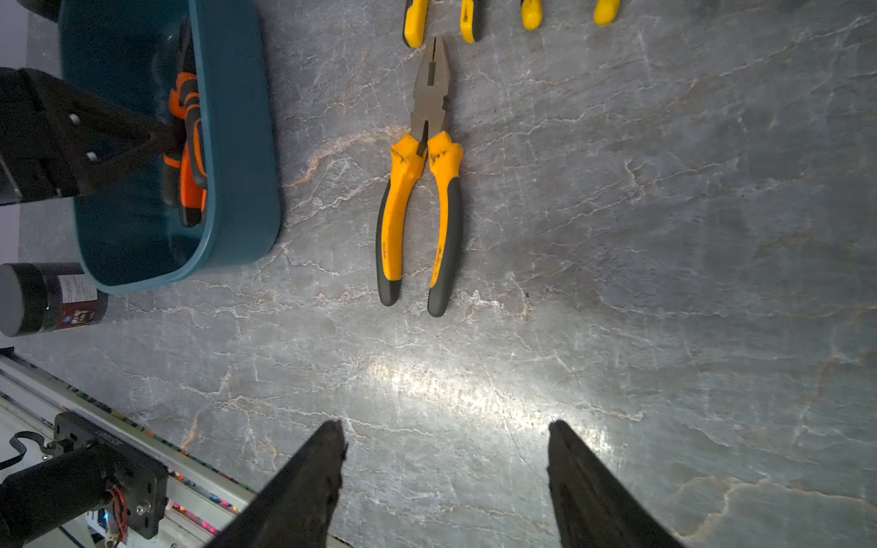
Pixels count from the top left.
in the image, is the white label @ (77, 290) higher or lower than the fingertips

higher

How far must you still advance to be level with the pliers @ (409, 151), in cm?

14

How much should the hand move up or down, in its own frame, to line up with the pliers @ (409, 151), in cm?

up 6

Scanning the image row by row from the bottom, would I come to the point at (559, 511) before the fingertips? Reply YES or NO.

YES

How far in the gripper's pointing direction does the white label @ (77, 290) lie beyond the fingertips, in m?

0.21

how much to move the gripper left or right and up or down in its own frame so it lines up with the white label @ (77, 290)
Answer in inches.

left 15, down 3

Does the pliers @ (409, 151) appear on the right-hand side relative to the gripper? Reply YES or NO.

NO

